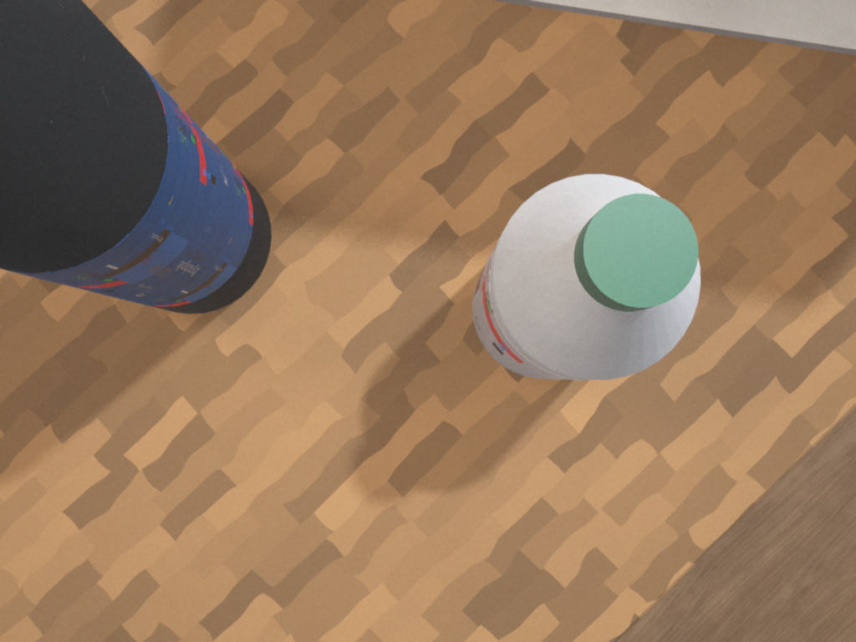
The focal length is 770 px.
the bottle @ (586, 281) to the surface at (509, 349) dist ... 8.2 centimeters.
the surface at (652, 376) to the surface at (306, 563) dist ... 18.7 centimeters.
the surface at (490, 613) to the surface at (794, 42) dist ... 31.3 centimeters.
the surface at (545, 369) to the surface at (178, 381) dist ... 19.2 centimeters.
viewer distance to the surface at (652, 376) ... 37.2 centimeters.
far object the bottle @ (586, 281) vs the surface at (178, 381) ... The surface at (178, 381).
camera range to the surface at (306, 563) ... 36.6 centimeters.
